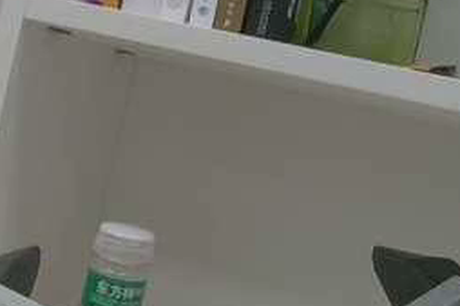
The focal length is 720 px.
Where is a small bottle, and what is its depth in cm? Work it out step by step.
Position in the image: (122, 248)
Opposite edges: (90, 267), (146, 279)
Apparent size = √((146 - 90)² + (279 - 267)²) = 57 px
Actual size ≈ 3.9 cm
Depth = focal length · actual size / apparent size = 720 · 3.9 / 57 = 49.3 cm
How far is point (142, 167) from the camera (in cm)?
69.9
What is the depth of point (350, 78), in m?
0.417
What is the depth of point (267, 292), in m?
0.660
